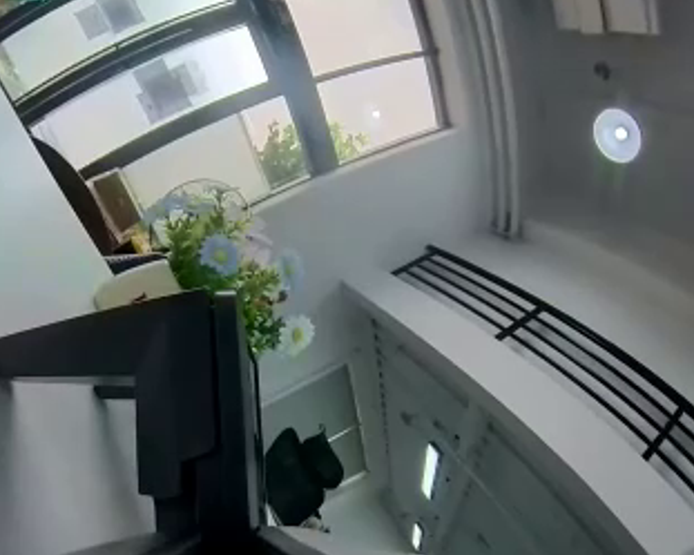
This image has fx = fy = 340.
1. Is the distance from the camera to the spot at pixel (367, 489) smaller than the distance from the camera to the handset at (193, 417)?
No
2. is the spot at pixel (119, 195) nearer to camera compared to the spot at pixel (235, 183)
Yes
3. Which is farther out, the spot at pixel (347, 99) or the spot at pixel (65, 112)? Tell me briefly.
The spot at pixel (347, 99) lies farther out.
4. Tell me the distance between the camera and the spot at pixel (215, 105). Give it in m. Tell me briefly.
The camera is 2.92m from the spot at pixel (215, 105).
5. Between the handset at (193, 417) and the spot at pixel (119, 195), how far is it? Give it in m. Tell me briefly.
Looks like 2.89m.
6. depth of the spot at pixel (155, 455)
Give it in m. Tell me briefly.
Around 0.07m.
